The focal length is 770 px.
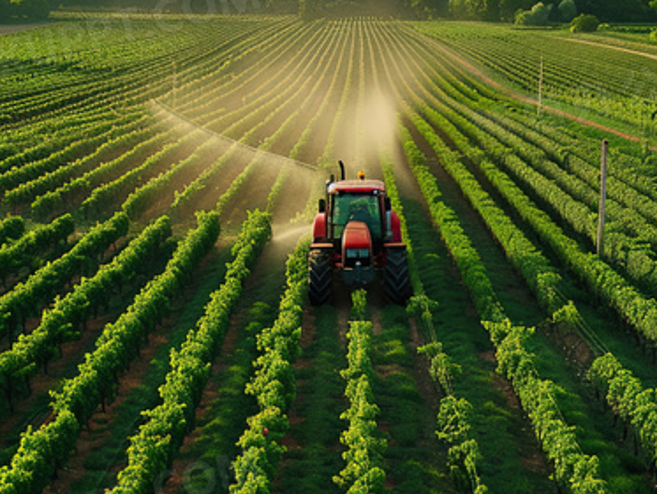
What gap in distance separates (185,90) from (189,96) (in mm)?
3164

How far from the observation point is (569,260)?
22.0 metres

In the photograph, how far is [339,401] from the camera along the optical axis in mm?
15443

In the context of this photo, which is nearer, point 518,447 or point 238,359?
point 518,447

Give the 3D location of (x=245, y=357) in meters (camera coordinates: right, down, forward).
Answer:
(-1.85, 2.46, 17.39)

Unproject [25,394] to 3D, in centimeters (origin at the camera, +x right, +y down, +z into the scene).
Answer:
(-625, 302, 1612)

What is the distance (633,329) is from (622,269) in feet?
10.6

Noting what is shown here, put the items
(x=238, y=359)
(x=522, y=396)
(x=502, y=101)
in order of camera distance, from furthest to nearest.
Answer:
(x=502, y=101) > (x=238, y=359) > (x=522, y=396)

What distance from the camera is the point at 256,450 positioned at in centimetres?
1207

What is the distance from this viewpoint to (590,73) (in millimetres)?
69759

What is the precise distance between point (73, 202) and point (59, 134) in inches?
500

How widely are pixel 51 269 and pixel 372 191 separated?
9115 mm

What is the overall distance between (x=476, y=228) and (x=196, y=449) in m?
16.2

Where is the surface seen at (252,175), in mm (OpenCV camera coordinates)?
(-3500, -3329, 35503)

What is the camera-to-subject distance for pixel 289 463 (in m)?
13.4

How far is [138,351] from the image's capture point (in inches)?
696

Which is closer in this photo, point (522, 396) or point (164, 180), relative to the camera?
point (522, 396)

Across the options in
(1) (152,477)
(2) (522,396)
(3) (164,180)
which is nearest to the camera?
(1) (152,477)

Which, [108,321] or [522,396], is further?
[108,321]

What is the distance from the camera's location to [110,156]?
128 ft

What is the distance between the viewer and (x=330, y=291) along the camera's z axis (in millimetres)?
20030

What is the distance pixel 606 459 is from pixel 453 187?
68.6ft

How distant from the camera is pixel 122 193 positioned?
103 ft
